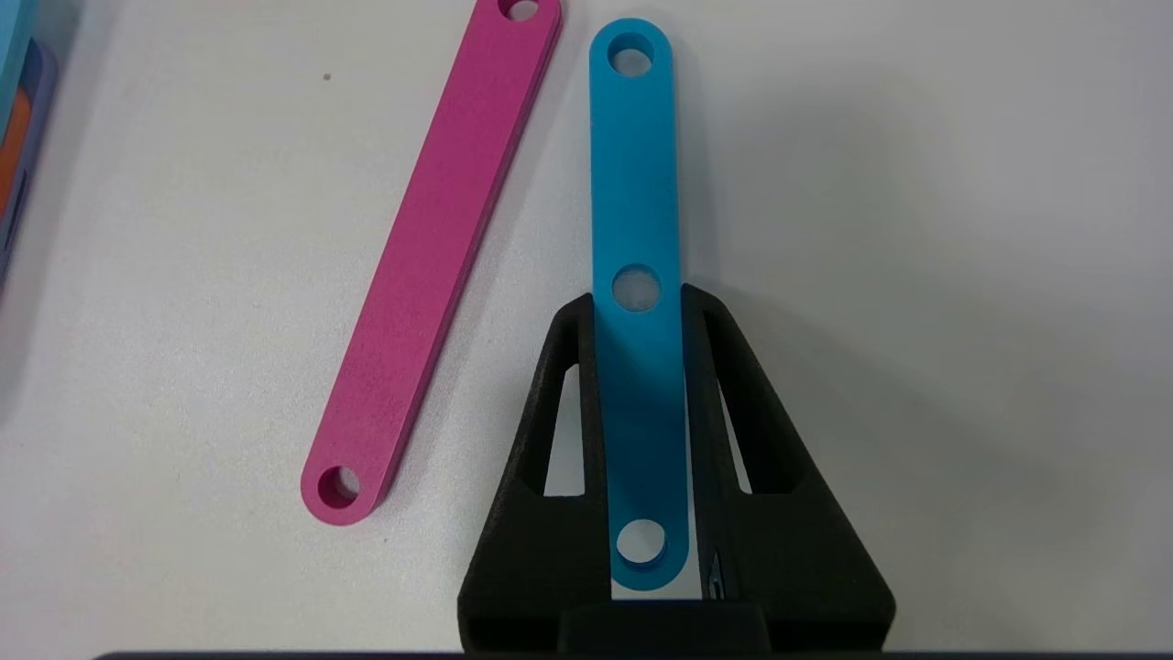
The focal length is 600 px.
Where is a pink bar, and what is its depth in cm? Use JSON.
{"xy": [507, 47], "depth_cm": 13.1}
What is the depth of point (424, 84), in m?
0.138
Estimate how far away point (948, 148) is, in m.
0.131
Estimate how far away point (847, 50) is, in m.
0.133
